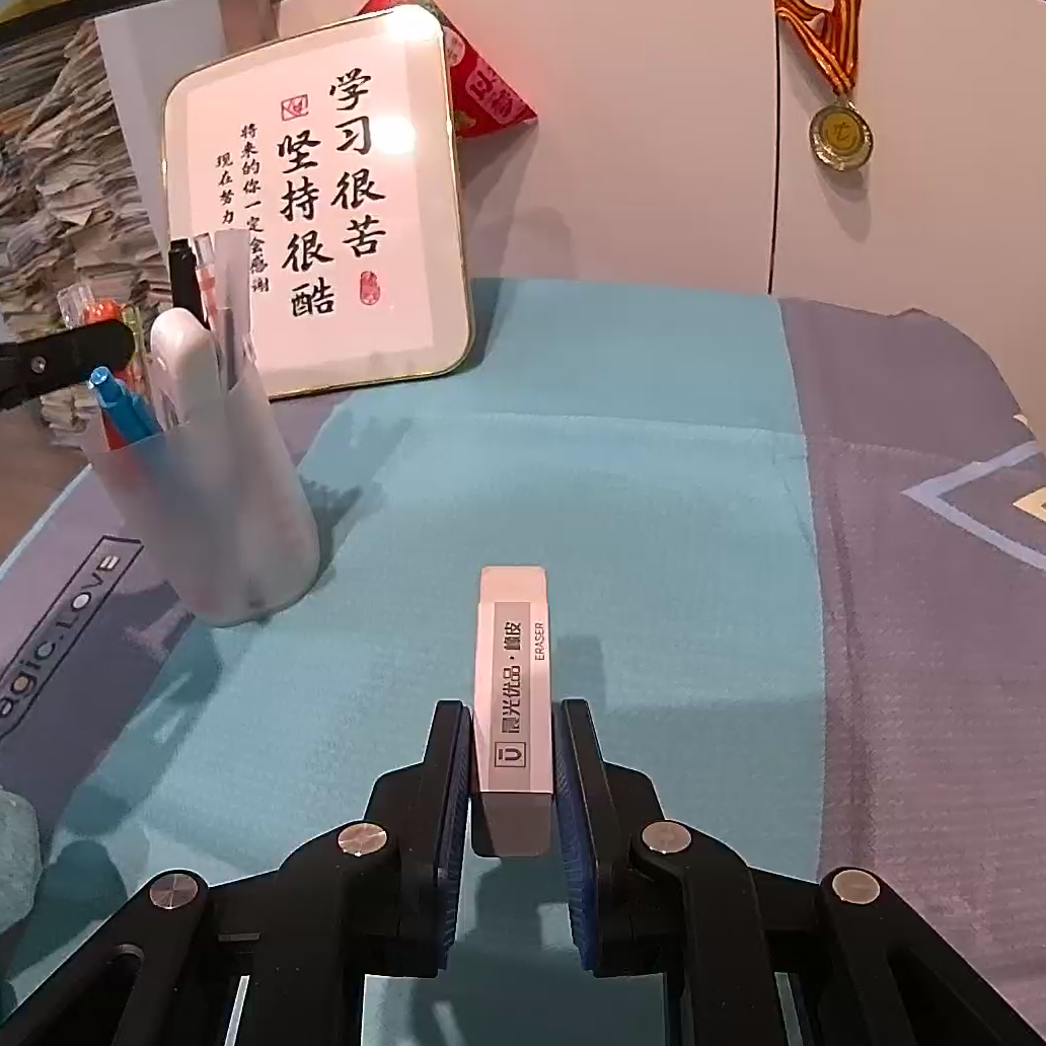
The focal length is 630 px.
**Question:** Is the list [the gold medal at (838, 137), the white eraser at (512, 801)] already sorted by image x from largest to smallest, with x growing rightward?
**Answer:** Yes.

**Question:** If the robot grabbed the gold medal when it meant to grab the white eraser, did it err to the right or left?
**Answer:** Right.

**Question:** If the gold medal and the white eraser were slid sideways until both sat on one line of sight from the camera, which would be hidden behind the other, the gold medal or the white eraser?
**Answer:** The gold medal.

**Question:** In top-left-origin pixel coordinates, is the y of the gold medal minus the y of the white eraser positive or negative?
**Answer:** Negative.

